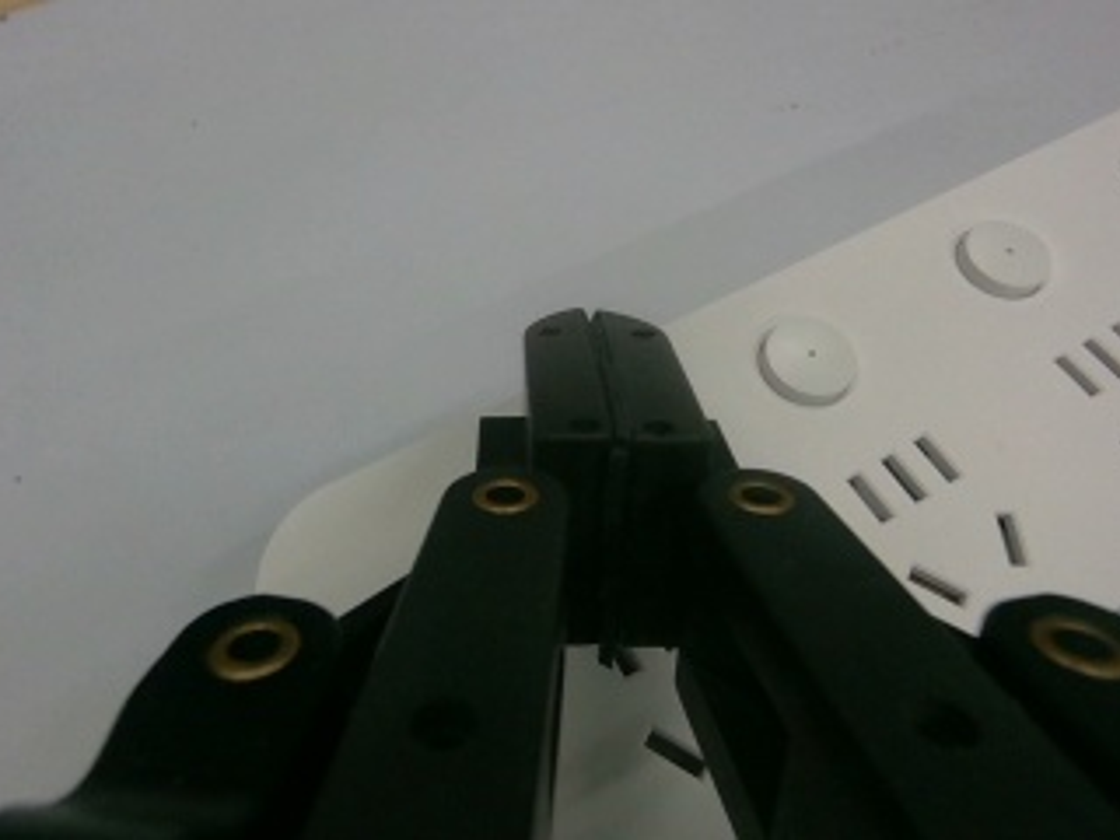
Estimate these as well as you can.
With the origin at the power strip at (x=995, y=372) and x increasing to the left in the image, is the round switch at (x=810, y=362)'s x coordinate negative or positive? positive
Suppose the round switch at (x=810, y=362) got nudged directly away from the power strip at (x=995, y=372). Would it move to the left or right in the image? left
